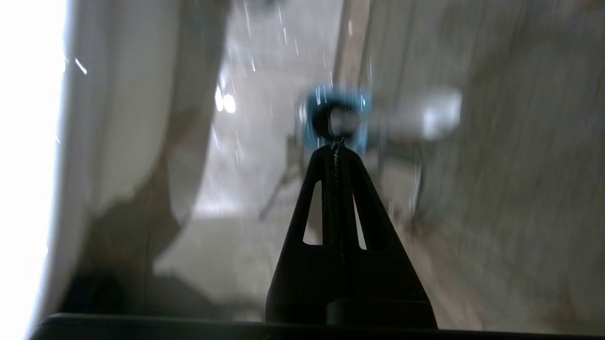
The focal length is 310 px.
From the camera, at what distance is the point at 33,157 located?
192 millimetres

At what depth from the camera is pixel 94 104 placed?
0.718 feet

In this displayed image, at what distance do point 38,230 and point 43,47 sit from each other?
0.12m

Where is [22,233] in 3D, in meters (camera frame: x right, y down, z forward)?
(-0.188, 0.043, 0.202)

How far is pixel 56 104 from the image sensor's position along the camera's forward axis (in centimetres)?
18.7

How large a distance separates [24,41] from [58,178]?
0.08 metres

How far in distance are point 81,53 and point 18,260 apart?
14.8 cm

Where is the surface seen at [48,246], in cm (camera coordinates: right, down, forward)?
(-17.5, 5.4, 20.8)

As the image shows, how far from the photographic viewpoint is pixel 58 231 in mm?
207

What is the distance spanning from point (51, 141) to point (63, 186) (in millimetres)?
30

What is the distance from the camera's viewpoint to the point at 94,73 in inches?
8.38

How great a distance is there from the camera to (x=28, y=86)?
18.3cm

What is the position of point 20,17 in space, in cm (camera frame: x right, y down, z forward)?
(-16.3, -8.8, 17.5)

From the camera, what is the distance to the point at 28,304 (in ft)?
0.70

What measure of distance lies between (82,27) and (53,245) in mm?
148

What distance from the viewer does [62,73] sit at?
18.4 cm

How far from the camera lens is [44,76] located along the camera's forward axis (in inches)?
7.20

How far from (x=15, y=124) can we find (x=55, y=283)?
11.4 centimetres
